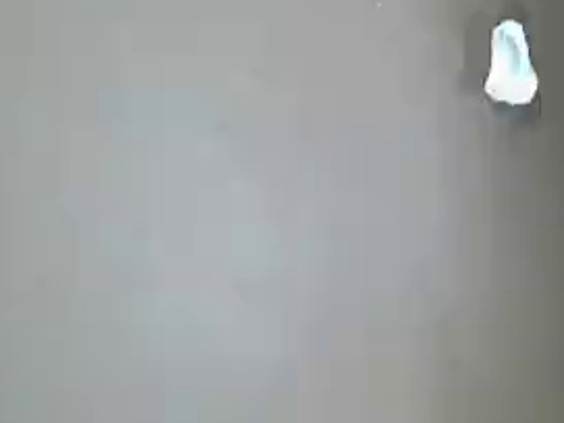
Q: Find the real distance, not the image one, between the spot at 9,407 and the spot at 406,78. Give it in cm.
A: approx. 41.0 cm
Q: For this image, determine the depth of the spot at 406,78. Give it in cm.
A: approx. 57.6 cm
Q: Is it more than 200 cm from the camera to the spot at 113,257?
A: nope
Q: i need the depth for the spot at 9,407
Give it in cm.
A: approx. 67.5 cm
Q: Compute the norm of the vector from the spot at 132,274 to the spot at 427,361. Give it in cm.
A: approx. 23.8 cm
Q: From the camera, how far is the spot at 46,169? Give it in cm.
A: approx. 62.2 cm
Q: camera to the spot at 427,361 distance pls
Give it in cm.
A: approx. 62.6 cm
